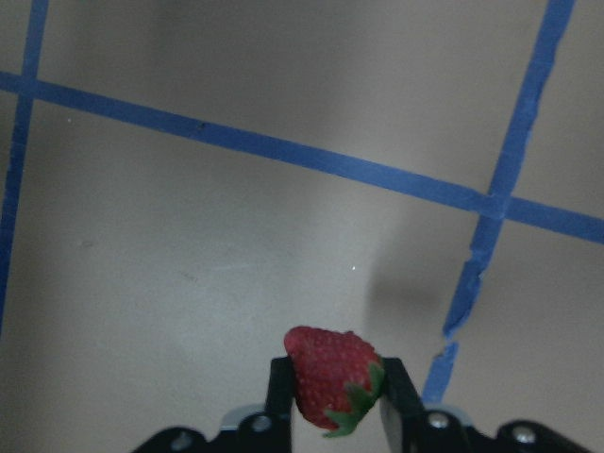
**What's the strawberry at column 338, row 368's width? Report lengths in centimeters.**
Somewhere near 2.9 centimeters.

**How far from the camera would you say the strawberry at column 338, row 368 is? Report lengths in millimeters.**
It's about 136 millimeters away.

